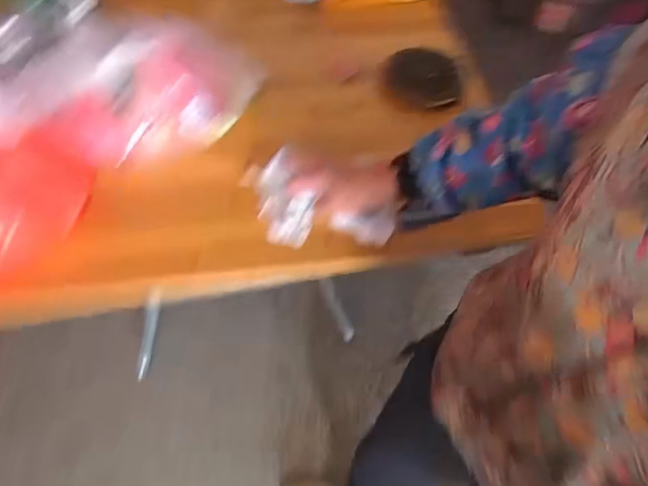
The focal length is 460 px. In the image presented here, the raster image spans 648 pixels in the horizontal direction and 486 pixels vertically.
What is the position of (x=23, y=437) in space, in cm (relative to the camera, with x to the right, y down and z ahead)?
(-69.3, 45.0, 109.6)

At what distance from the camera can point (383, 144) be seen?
0.722 m

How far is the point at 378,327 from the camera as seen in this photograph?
1309 mm

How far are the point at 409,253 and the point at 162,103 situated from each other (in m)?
0.367

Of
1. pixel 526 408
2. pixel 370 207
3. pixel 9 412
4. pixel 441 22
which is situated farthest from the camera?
pixel 9 412

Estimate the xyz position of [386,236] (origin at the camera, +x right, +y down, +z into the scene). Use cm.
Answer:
(8.0, -0.8, 58.9)

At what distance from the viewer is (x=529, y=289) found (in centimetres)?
23.5

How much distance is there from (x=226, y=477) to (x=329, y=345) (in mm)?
419

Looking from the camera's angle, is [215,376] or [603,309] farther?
[215,376]

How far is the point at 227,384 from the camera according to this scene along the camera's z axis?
124.6 cm

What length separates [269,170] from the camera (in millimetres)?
630

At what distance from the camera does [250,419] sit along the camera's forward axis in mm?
1229

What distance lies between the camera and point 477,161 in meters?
0.447

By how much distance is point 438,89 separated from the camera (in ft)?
2.458

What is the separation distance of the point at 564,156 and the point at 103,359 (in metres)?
1.174

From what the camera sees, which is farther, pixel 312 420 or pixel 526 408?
pixel 312 420

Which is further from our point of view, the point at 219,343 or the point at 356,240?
the point at 219,343

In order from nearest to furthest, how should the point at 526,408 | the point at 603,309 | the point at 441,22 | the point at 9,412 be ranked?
the point at 603,309
the point at 526,408
the point at 441,22
the point at 9,412

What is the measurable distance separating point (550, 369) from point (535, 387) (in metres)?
0.017

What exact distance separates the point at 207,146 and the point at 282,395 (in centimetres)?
79.8

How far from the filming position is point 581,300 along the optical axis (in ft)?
0.659

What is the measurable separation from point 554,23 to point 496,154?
2135 millimetres

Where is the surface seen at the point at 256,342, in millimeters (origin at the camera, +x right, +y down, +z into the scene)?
(-181, 268, 1250)
